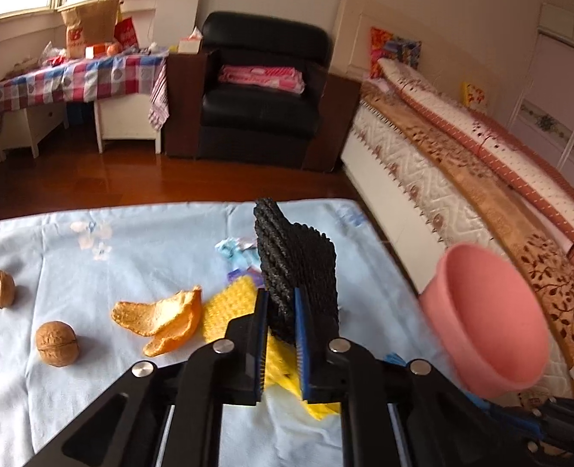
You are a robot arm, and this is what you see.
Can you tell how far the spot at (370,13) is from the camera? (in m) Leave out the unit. 1.241
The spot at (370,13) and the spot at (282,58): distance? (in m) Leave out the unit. 0.729
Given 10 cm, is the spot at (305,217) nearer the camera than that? No.
